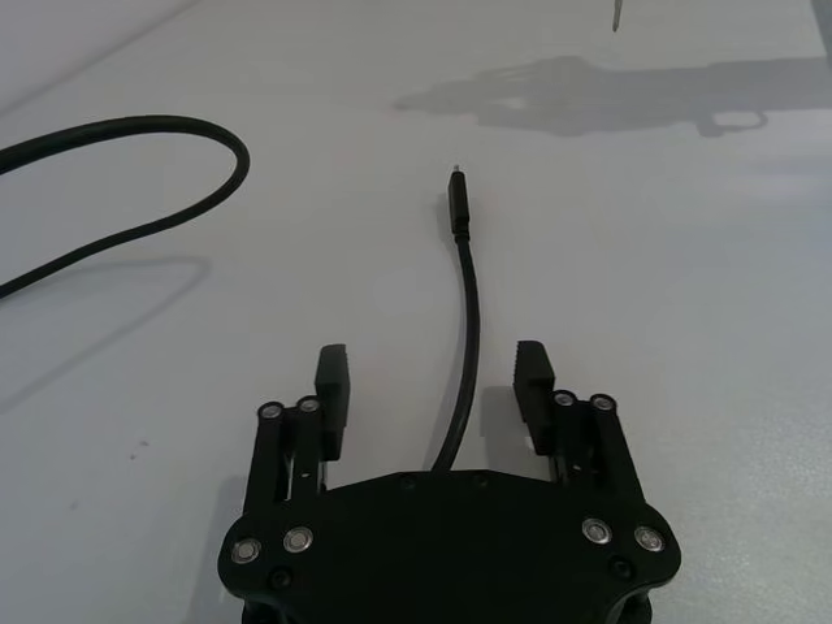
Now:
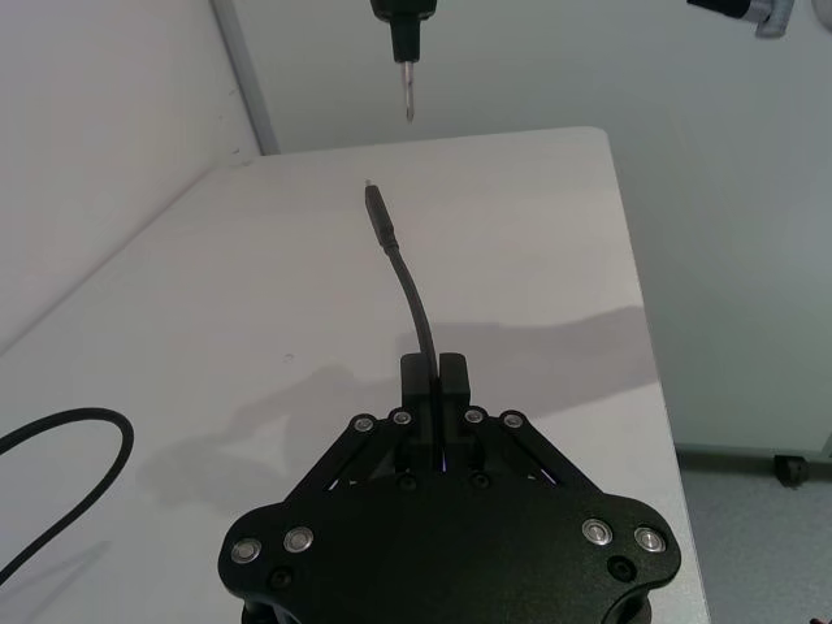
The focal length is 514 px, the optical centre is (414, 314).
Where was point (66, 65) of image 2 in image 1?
out of view
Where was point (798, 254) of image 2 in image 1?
out of view
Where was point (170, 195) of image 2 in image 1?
out of view
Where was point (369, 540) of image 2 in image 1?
on the gripper
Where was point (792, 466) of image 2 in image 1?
out of view
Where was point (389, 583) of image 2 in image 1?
on the gripper
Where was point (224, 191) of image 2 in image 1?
out of view
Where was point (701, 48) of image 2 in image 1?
out of view
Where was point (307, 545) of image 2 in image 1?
on the gripper
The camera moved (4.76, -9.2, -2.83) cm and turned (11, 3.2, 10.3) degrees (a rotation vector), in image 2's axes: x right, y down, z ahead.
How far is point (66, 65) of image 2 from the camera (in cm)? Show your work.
Same point in image 1: out of view, so can't triangulate
Depth ≈ 50.5 cm
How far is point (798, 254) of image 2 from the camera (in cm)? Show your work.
Same point in image 1: out of view, so can't triangulate
Depth ≈ 77.1 cm
